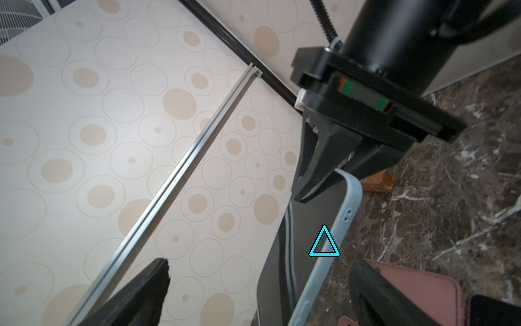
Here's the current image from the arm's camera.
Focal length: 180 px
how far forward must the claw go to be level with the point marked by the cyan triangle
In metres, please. Estimated 0.022 m.
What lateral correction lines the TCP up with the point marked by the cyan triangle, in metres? 0.044 m right, approximately.
